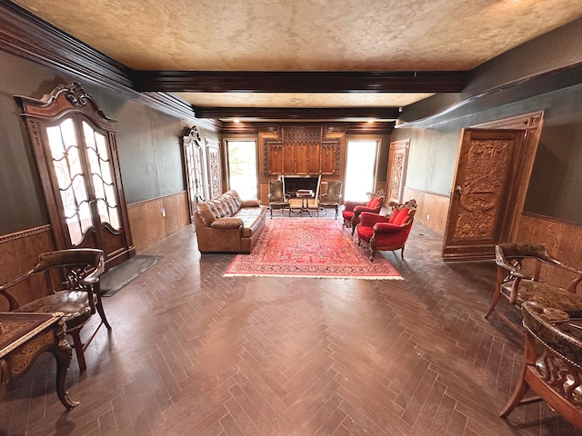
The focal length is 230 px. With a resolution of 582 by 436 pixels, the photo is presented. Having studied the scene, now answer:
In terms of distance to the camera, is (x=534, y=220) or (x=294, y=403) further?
(x=534, y=220)

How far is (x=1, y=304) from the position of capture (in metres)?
2.24

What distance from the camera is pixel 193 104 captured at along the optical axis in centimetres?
612

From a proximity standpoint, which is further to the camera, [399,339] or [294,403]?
[399,339]

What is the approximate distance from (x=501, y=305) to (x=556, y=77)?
8.75ft

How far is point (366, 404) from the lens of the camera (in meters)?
1.60

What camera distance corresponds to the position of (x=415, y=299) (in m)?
2.85

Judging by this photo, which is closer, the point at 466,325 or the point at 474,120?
the point at 466,325

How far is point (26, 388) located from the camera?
5.57 feet

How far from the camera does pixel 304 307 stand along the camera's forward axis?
2.66 metres

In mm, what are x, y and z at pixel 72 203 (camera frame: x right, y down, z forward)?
(-2859, -184, 2994)

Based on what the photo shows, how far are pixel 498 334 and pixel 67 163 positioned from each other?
17.3ft

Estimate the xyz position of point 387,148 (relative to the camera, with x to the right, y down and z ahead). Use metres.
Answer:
(3.58, -2.57, 8.47)

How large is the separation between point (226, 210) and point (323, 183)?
4.55 meters

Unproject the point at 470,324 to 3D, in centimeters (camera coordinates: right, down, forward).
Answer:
(188, 112, 240)

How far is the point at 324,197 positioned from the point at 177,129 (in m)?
4.57

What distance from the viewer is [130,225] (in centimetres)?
407

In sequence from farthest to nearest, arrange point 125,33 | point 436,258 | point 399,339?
point 436,258
point 125,33
point 399,339

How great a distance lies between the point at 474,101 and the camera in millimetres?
3607

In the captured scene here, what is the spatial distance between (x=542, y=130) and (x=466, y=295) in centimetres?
257

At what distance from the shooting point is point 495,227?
3957 millimetres

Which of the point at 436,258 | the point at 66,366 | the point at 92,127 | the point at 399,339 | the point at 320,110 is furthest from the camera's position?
the point at 320,110

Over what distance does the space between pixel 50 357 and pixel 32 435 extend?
775 mm
